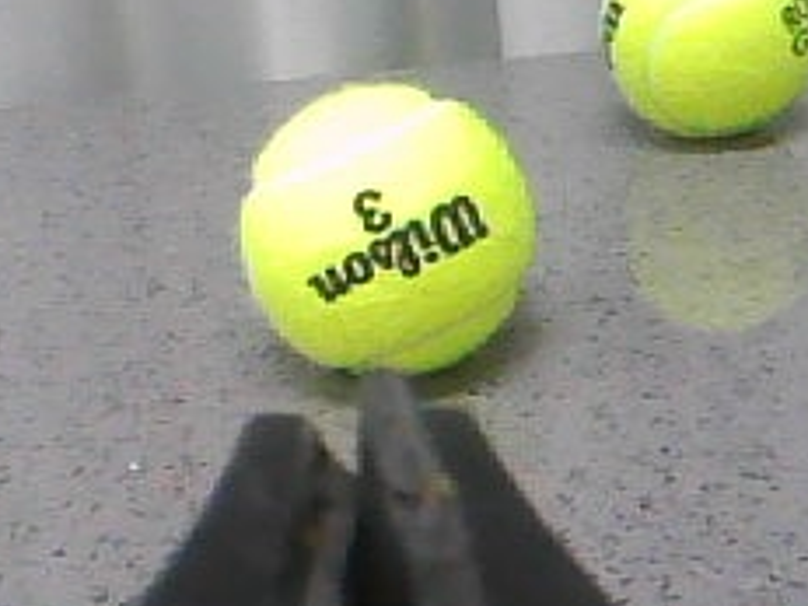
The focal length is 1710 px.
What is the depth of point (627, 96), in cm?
54.3
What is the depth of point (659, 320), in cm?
41.6
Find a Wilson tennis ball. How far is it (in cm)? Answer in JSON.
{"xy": [383, 229], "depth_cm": 37.0}
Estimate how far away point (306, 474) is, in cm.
10.9
